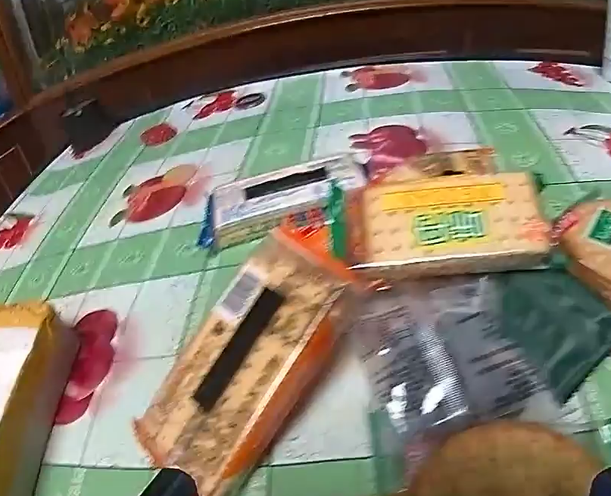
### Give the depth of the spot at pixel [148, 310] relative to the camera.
About 282 millimetres from the camera.

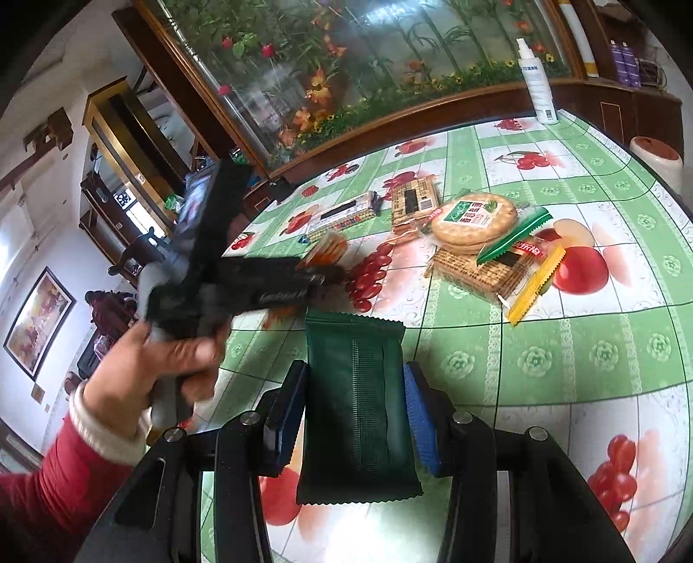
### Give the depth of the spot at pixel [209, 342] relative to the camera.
About 151 millimetres from the camera.

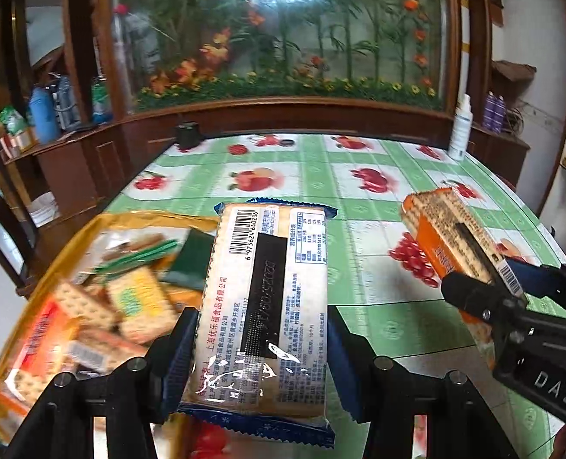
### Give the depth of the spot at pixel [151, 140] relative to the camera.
About 1230 millimetres from the camera.

